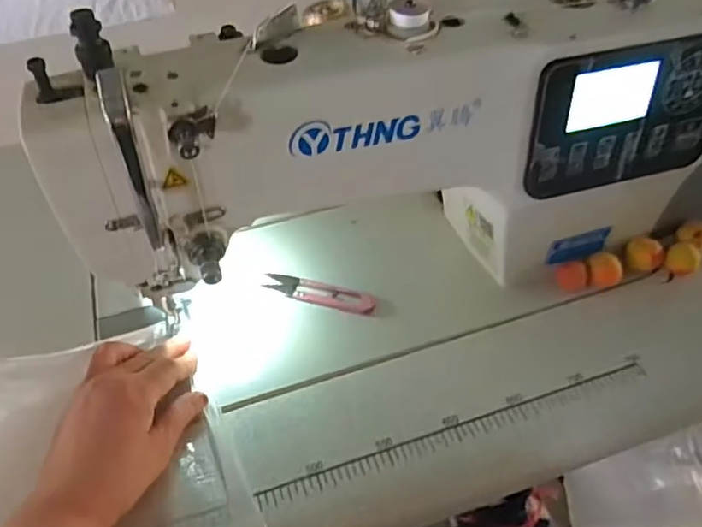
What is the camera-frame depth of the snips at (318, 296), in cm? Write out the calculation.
Edge pixels: (264, 281), (376, 307)
True size across the view ≈ 9.8 cm
Size in the image = sqrt((376 - 264)^2 + (307 - 281)^2) = 115 px
Focal length ≈ 600 px
Distance = focal length * true size / size in the image = 600 * 9.8 / 115 = 51.1 cm
